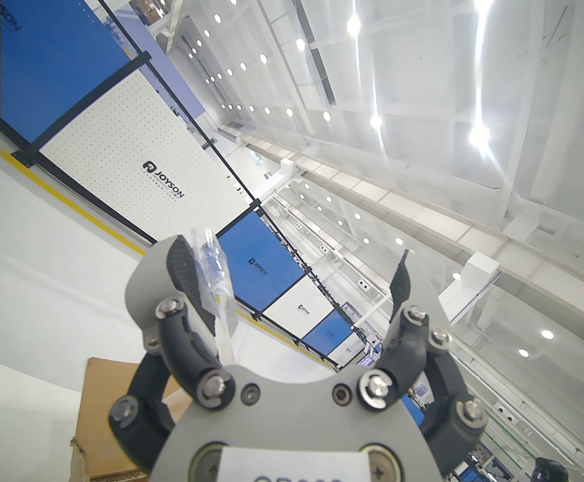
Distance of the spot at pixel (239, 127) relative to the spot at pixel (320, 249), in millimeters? 10661 millimeters.
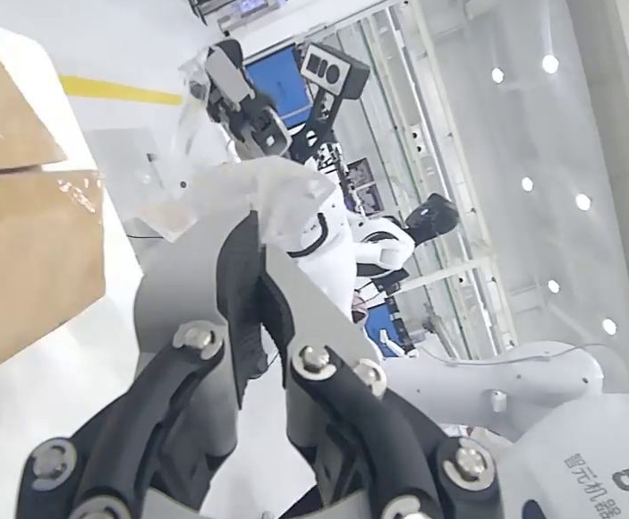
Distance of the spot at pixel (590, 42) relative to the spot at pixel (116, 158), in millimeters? 7860 millimeters.
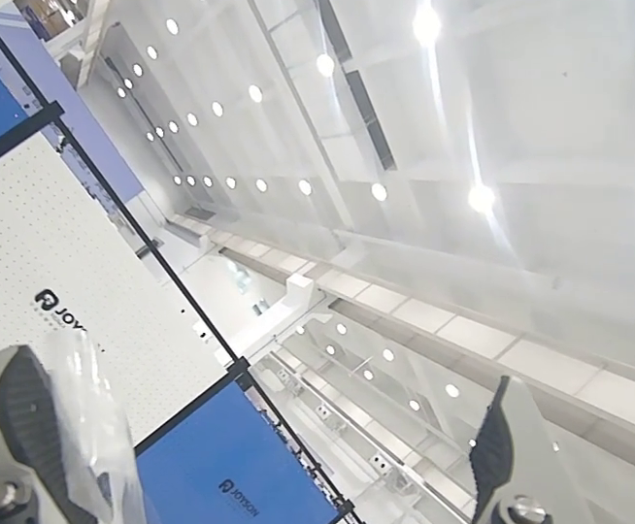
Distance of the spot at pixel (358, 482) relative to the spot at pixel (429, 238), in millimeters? 6529 millimeters.
